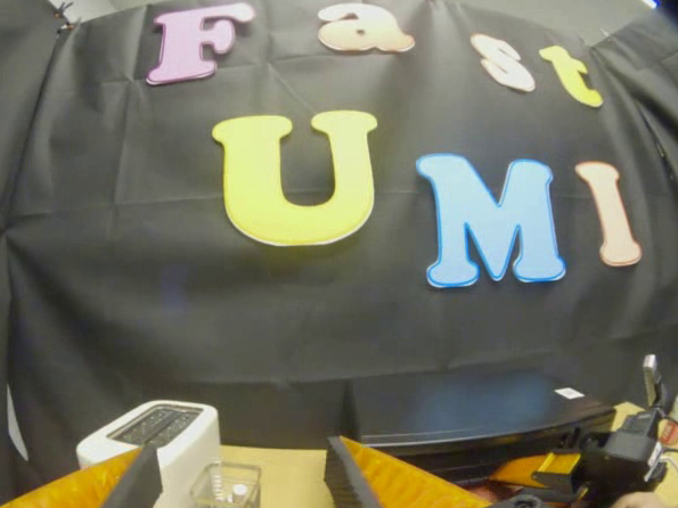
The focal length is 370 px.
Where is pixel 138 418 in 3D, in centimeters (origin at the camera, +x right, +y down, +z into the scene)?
(-27.1, 26.8, 40.9)

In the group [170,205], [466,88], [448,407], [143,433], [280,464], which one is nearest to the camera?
[143,433]

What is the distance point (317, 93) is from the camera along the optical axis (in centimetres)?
81.3

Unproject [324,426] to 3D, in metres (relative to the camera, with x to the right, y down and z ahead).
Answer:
(-0.011, 0.400, 0.678)

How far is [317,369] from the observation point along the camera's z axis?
0.70 m

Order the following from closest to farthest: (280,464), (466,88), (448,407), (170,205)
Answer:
(448,407), (280,464), (170,205), (466,88)

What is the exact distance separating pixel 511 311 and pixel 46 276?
104.1 centimetres

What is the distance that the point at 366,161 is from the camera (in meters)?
0.78

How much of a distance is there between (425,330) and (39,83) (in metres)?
1.27

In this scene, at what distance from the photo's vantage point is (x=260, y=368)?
0.69 m

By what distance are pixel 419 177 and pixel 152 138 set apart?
2.060ft

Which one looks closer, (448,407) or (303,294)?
(448,407)

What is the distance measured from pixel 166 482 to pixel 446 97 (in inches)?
40.76

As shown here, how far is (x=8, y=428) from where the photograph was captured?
438 millimetres

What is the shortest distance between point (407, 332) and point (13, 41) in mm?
1392

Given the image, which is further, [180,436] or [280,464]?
[280,464]

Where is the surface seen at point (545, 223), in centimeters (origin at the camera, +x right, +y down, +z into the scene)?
(52.1, -9.2, 79.8)

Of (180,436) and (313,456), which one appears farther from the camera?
(313,456)

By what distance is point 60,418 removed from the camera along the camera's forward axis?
575 mm

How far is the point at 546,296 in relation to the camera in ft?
2.52

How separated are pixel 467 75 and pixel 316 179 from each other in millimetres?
579

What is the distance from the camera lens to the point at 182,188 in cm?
72.6

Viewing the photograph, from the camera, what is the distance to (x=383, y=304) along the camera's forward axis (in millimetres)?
735
